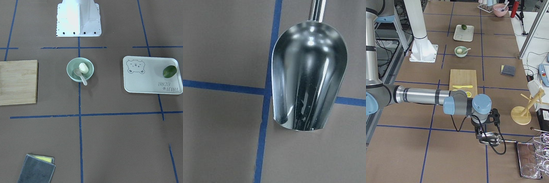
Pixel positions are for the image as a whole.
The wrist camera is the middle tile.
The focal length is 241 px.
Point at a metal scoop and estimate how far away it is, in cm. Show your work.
Pixel: (309, 83)
Edges: (273, 50), (346, 50)
Apparent size = 346 − 273 = 73 px
True size ≈ 9.4 cm
Distance = focal length × true size / apparent size = 241 × 9.4 / 73 = 31.0 cm
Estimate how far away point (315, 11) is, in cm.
30.6
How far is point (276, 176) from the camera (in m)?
0.349
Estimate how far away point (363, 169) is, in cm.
34.5
